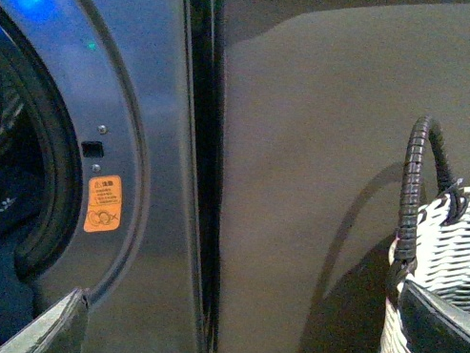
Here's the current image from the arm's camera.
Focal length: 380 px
the orange sticker at (x=104, y=209) distance to camera ... 0.34 m
gripper opening for the orange sticker at (x=104, y=209) ... 0.03 m
